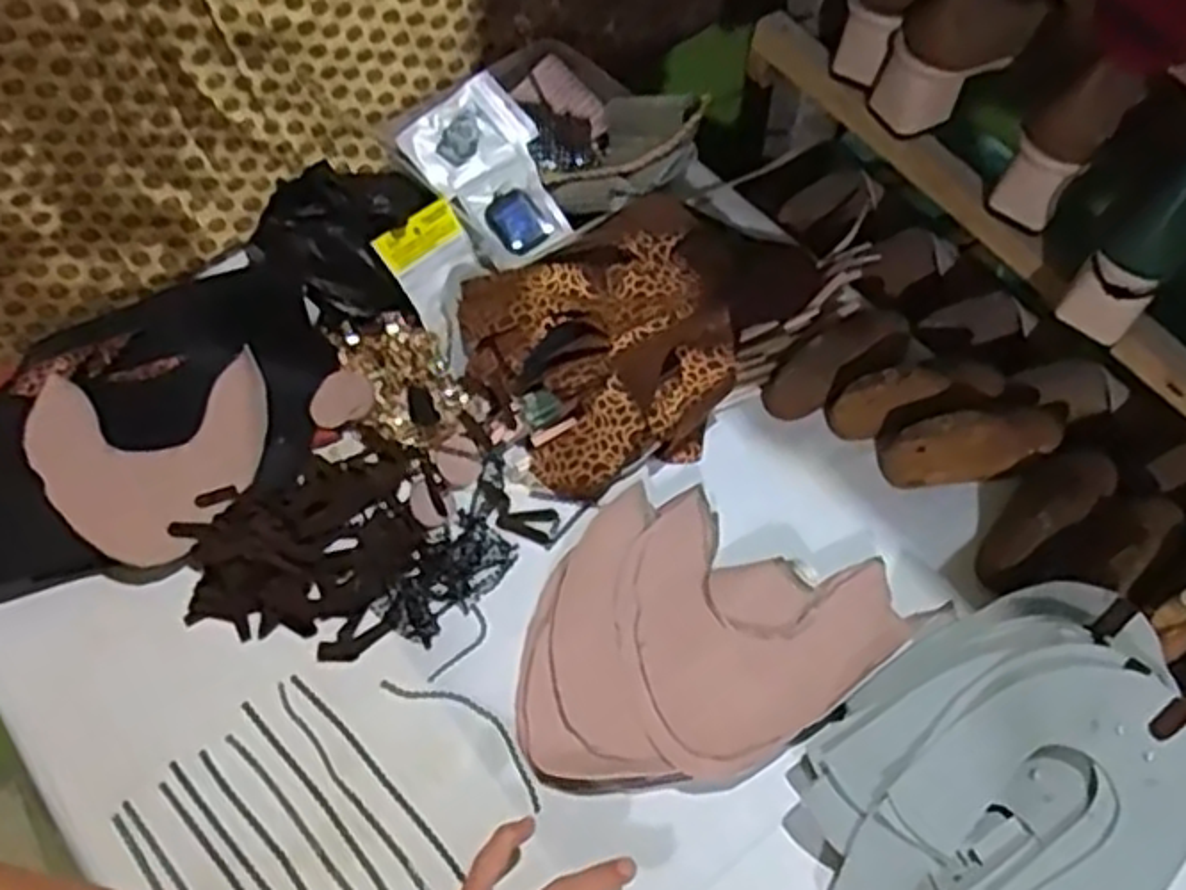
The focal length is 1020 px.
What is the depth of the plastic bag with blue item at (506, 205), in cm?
82.5
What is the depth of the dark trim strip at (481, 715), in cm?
65.1
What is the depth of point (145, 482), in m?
0.715
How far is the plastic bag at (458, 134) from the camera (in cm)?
84.2
